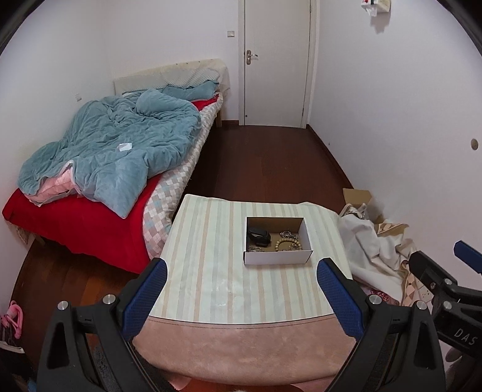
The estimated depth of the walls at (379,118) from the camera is 93.8 cm.
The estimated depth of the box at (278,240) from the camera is 56.8 cm.
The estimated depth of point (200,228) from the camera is 60.5 cm.
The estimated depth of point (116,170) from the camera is 61.0 cm.
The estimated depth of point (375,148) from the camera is 102.8 cm.
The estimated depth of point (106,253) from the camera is 66.1 cm.
